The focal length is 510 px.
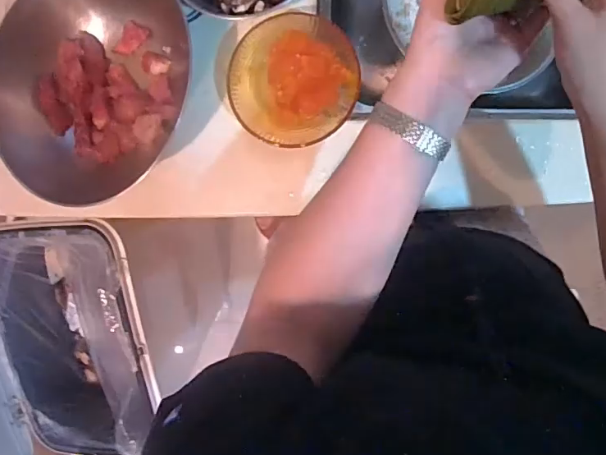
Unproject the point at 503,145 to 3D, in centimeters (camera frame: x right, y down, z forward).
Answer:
(21.8, -8.9, 51.6)

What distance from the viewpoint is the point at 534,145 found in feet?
1.68

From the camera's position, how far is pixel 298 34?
48.7cm

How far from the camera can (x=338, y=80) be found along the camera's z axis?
48.5 centimetres

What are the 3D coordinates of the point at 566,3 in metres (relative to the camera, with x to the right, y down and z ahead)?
(0.161, -0.142, 0.263)

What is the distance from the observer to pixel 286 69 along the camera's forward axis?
491 millimetres

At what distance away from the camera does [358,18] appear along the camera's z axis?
29.51 inches

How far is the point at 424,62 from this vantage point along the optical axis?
323mm

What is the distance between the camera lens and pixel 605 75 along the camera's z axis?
27.3cm

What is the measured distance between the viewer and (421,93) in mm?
326

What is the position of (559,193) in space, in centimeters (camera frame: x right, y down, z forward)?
(29.3, -3.6, 52.3)

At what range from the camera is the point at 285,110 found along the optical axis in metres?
0.51
